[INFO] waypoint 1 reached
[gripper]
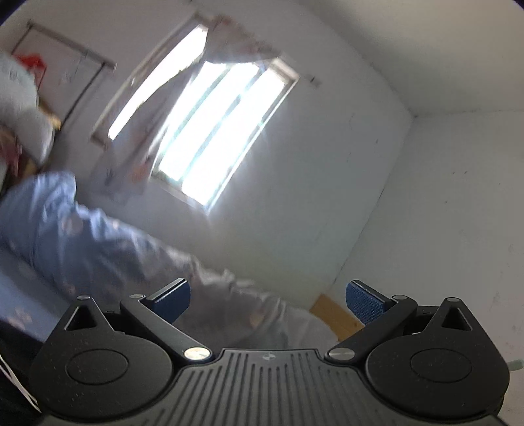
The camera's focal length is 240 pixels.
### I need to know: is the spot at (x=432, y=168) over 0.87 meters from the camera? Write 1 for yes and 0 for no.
1

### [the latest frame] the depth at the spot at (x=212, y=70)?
1.30 meters

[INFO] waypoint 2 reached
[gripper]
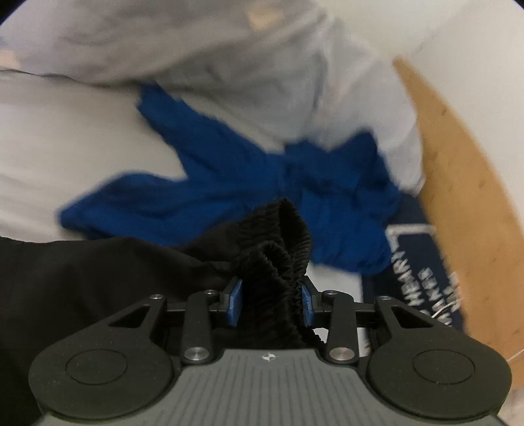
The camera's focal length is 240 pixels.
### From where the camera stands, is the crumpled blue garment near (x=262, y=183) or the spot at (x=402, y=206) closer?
The crumpled blue garment near (x=262, y=183)

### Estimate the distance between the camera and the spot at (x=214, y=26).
0.35 meters

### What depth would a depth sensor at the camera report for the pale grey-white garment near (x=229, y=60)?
0.42 meters

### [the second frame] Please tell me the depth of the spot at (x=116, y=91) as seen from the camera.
0.32 meters

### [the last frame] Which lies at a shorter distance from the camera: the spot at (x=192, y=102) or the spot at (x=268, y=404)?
The spot at (x=268, y=404)

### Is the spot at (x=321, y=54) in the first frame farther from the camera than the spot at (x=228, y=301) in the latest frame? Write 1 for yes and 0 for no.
1

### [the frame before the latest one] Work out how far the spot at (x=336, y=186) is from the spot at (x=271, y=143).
0.56 meters

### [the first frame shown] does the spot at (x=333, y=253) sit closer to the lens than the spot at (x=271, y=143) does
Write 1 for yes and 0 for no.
0

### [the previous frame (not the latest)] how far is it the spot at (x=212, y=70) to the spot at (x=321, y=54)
0.83 meters

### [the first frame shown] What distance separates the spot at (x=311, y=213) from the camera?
1.67 meters

